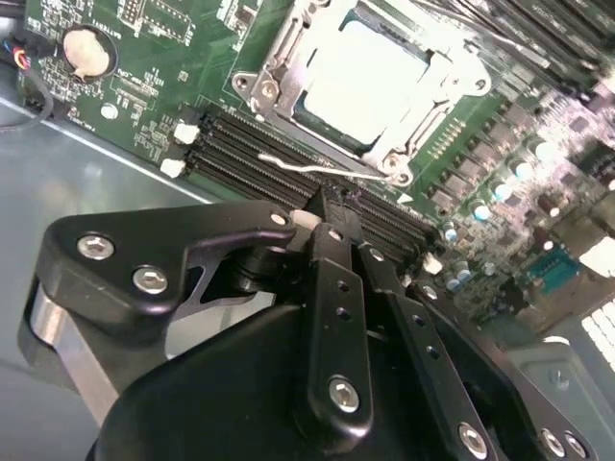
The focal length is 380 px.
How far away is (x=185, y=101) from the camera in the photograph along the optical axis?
184 mm

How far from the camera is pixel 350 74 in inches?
6.51

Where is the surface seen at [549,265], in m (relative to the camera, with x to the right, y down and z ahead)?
(0.142, 0.021, 0.220)

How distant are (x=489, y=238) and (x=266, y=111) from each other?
14.4 cm

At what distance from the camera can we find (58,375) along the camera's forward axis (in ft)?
0.252

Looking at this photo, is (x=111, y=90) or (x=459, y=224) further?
(x=459, y=224)

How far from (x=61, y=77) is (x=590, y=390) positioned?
0.952ft

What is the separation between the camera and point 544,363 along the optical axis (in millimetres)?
189

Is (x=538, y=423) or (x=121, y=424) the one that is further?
(x=538, y=423)

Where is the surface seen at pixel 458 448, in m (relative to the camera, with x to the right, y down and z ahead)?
(0.025, 0.036, 0.061)

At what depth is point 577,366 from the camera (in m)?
0.187

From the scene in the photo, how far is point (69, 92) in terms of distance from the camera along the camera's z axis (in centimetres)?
18.5

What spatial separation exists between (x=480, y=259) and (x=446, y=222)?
37 millimetres

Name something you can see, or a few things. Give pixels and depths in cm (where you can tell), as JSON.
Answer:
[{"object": "chip", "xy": [370, 66], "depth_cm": 16.3}, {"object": "round coin battery", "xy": [85, 48], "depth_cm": 16.7}, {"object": "thin wire lever", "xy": [308, 168]}, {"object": "metal cover", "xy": [278, 77], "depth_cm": 17.0}, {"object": "socket", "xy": [332, 122], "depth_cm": 17.7}]

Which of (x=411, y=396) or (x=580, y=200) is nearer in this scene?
(x=411, y=396)

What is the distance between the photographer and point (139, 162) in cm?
20.0

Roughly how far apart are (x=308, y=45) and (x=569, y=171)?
0.477 ft

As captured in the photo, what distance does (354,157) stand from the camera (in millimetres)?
192
